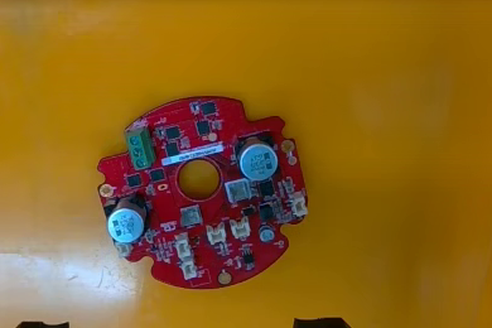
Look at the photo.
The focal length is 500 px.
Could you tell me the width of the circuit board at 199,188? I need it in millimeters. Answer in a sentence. Side to side, the width of the circuit board at 199,188 is about 88 mm.
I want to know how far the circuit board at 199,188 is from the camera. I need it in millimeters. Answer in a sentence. The circuit board at 199,188 lies at roughly 227 mm from the camera.
